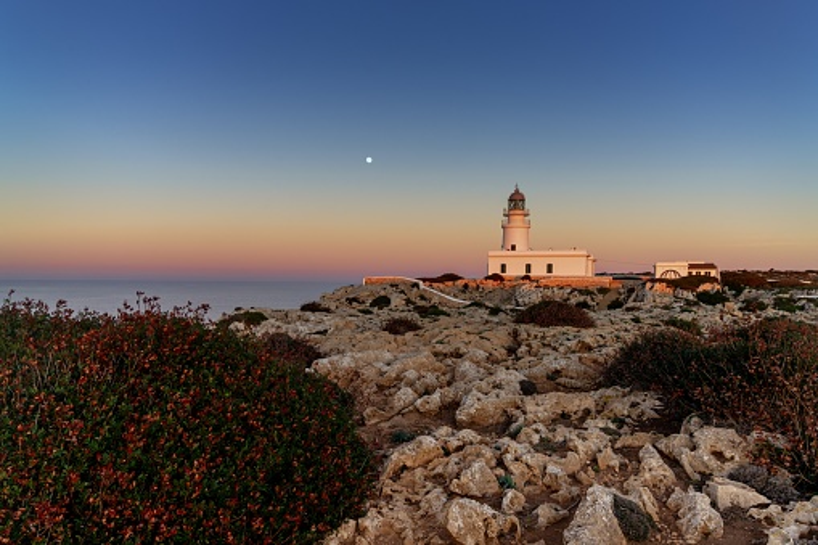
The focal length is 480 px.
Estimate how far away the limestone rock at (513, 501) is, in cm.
494.5
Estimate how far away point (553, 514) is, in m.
4.746
